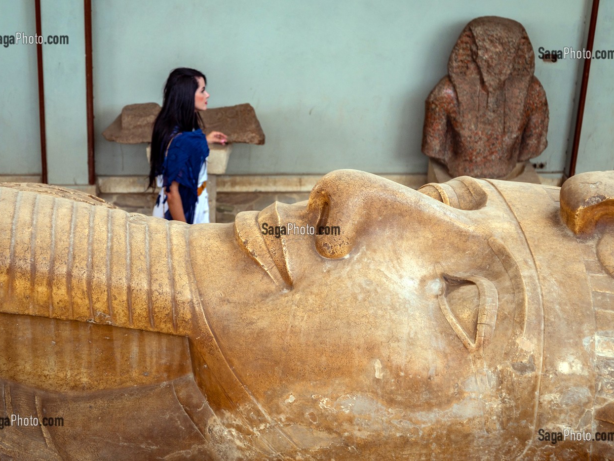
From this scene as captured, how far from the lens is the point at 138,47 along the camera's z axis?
5.86m

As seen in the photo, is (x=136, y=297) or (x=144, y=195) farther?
(x=144, y=195)

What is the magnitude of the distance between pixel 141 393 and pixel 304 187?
4367 millimetres

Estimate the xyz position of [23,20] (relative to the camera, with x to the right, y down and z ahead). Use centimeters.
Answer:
(-226, -167, 560)

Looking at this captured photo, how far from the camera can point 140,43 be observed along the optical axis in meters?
5.85

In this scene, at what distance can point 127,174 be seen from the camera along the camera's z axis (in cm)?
616

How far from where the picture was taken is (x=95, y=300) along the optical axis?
2008 millimetres

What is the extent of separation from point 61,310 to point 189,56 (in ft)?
14.1

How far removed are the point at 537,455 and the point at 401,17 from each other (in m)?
4.82

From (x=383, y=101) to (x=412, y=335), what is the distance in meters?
4.60

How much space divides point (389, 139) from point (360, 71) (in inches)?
26.7

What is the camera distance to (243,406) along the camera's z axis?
6.72 ft

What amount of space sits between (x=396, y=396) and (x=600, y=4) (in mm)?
5188

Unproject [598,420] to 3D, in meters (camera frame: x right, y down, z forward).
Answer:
(0.77, 0.51, 1.88)

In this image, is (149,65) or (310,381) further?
(149,65)

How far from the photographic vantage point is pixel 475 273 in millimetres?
2085

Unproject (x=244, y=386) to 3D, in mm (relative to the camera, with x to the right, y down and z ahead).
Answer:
(-181, 449, 2028)

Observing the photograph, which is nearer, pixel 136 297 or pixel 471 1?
pixel 136 297

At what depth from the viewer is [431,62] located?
6.23 m

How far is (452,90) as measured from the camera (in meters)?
5.87

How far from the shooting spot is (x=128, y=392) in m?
2.18
